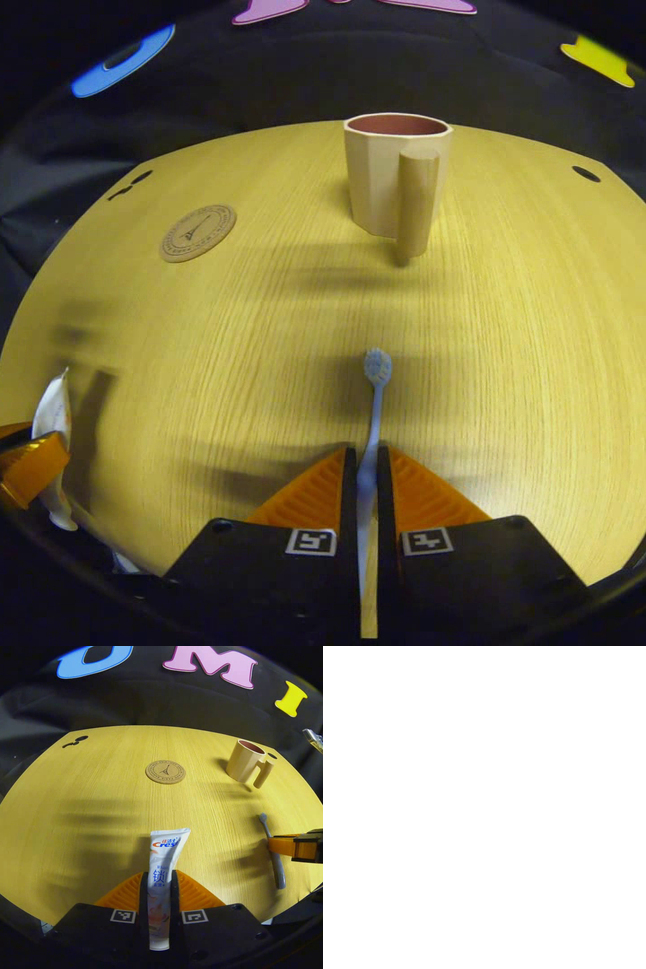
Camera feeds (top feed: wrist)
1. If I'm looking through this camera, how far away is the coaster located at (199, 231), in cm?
The depth is 27.1 cm.
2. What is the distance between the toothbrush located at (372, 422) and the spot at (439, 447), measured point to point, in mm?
approx 41 mm
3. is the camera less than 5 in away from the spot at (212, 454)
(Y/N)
N.
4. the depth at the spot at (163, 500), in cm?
The depth is 13.9 cm.
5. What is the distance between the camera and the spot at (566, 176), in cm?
25.7 cm from the camera.
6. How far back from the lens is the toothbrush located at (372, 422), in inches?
It's 5.8 in away.
